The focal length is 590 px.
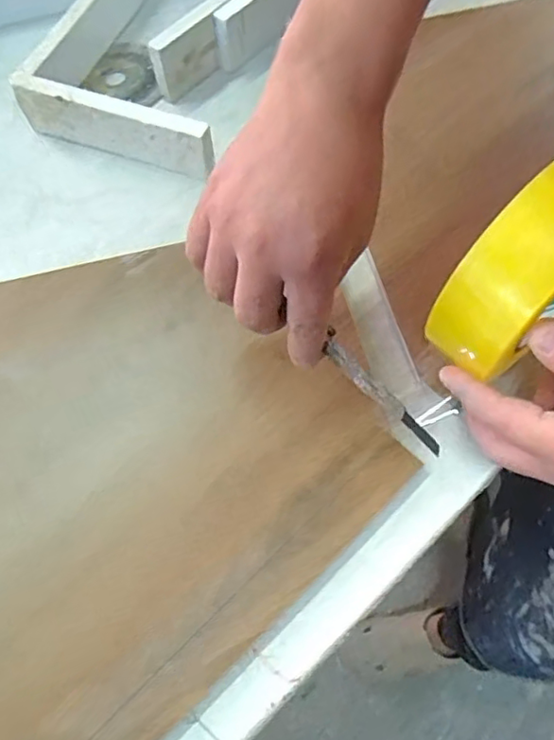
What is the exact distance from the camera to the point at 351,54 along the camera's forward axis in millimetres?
277

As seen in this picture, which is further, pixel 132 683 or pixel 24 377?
pixel 24 377

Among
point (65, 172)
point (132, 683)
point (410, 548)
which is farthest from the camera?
point (65, 172)

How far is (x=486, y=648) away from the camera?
83.8cm

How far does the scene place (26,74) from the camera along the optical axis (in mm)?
474

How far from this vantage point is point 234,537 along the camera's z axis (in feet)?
1.125

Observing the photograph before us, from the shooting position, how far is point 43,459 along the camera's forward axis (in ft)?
1.214

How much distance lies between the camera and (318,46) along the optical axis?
0.280 m

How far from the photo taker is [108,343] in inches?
16.00

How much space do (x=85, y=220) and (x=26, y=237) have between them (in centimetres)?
4.6

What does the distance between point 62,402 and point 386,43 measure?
28.3 cm

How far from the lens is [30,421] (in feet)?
1.249

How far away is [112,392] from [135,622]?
0.473 ft

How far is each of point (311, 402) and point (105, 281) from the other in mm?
177

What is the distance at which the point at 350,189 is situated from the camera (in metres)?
0.282

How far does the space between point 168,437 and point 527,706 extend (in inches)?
40.55

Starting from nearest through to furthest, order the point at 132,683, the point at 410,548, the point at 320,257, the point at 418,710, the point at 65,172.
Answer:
the point at 320,257
the point at 132,683
the point at 410,548
the point at 65,172
the point at 418,710

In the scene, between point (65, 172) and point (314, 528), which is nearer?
point (314, 528)

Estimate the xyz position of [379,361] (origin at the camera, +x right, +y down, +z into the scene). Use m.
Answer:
(0.070, -0.006, 0.400)

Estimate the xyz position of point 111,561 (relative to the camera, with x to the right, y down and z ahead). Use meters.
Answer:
(-0.096, 0.111, 0.340)

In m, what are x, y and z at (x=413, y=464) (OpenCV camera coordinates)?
(0.083, 0.057, 0.357)

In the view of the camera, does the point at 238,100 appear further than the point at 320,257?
Yes

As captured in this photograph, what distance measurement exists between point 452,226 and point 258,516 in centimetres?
25.3
